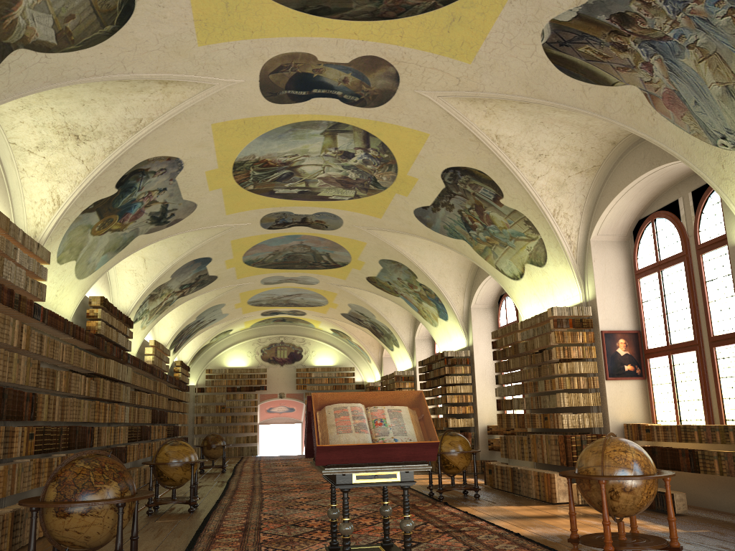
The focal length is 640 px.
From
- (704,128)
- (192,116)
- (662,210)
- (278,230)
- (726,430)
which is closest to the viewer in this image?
(704,128)

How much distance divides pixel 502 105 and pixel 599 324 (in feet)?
16.2

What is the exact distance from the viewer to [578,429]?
13581 mm

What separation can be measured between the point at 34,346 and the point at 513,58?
361 inches

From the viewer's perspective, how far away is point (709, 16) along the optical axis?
753cm

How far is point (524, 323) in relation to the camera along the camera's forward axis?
47.7 feet

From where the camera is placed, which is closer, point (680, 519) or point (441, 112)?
point (680, 519)

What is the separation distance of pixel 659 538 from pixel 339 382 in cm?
2992

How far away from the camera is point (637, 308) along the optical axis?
13.2m

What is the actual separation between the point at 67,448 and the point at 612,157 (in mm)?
12128

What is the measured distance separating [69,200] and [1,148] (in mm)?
1348

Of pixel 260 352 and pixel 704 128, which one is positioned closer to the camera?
pixel 704 128

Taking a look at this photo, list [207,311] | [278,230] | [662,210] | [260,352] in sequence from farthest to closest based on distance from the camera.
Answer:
[260,352], [207,311], [278,230], [662,210]

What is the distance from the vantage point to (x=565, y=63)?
940 centimetres

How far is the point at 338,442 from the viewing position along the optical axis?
20.7 ft

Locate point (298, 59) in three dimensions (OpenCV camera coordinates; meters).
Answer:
(-1.12, -3.73, 10.40)

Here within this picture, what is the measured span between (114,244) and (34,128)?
436 cm

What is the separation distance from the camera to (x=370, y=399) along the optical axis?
6.91 metres

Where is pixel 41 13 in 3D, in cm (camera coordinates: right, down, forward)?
(-382, -323, 748)

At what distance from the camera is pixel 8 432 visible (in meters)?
9.69

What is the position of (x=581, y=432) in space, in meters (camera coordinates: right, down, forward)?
(4.32, 2.92, 12.83)

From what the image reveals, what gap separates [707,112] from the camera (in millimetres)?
8578
